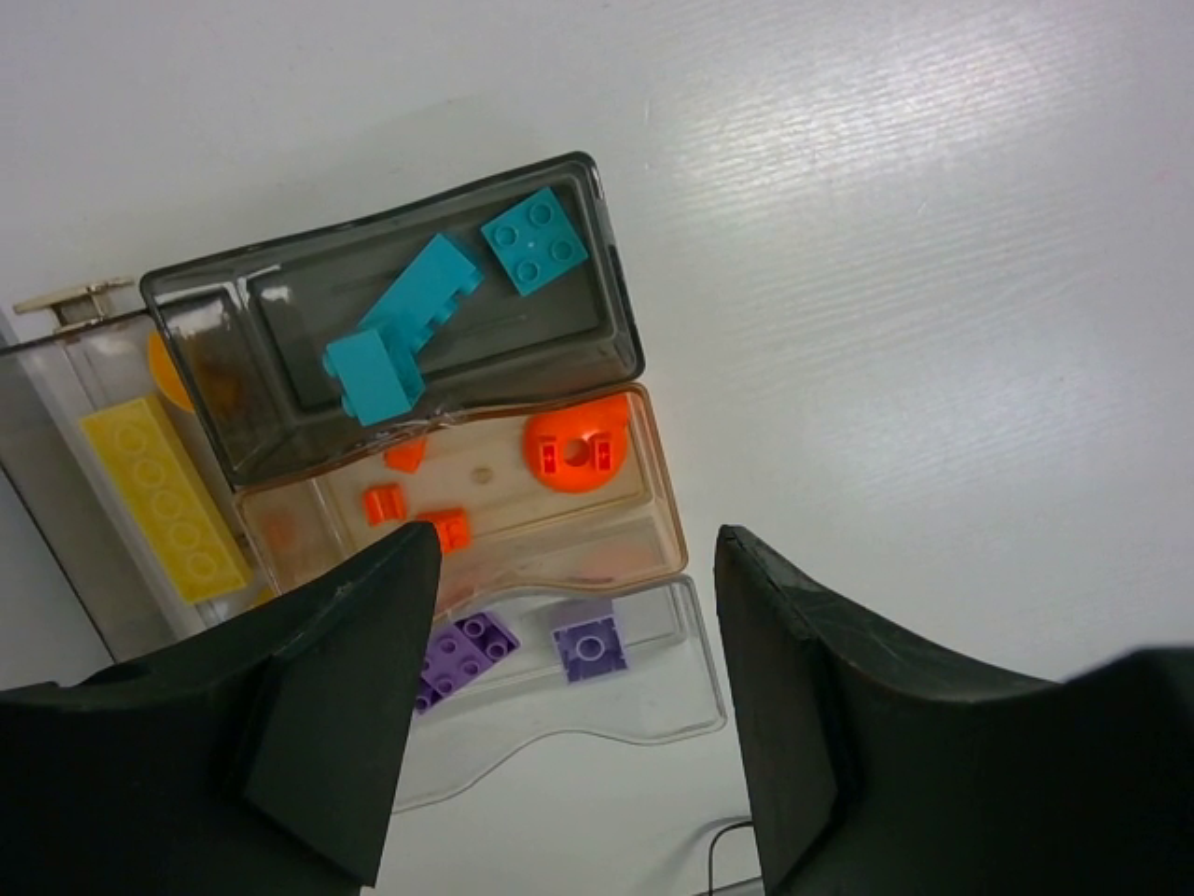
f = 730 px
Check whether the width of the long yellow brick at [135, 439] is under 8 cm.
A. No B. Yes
B

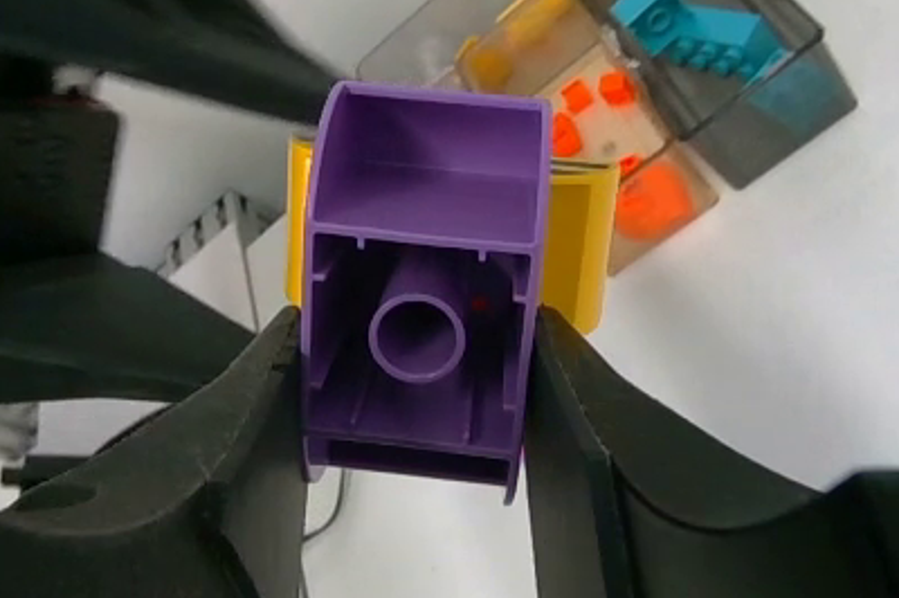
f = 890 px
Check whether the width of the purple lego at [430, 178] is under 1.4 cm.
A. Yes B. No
B

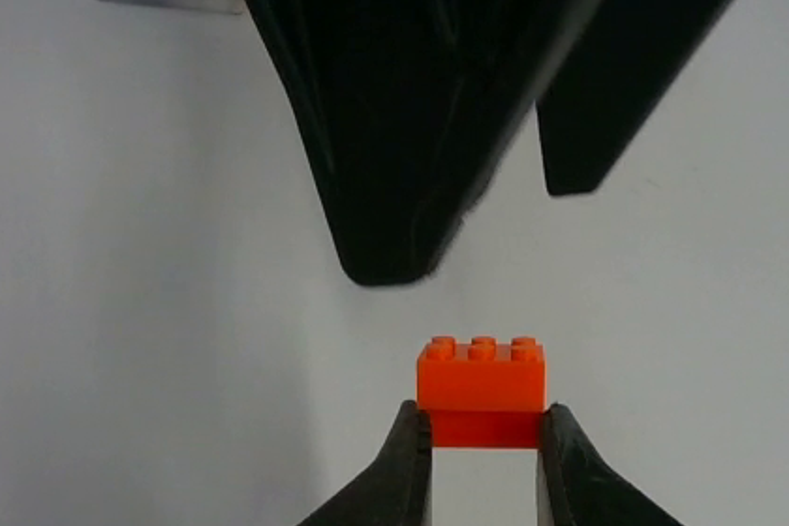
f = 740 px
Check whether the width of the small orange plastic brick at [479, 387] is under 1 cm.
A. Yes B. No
B

